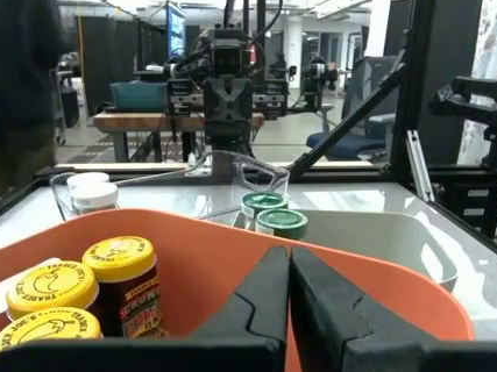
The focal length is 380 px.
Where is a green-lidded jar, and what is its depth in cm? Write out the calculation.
Position in the image: (281, 221)
Opposite edges: (256, 217), (306, 227)
Span in pixels = √((306 − 256)² + (227 − 217)²) = 51 px
Physical span ≈ 4.2 cm
Distance from the camera = focal length × physical span / span in pixels = 380 × 4.2 / 51 = 31.3 cm
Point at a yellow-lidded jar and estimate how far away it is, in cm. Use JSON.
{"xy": [58, 284], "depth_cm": 23.3}
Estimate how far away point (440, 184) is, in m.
0.809
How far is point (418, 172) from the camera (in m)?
0.720
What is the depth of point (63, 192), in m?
0.699
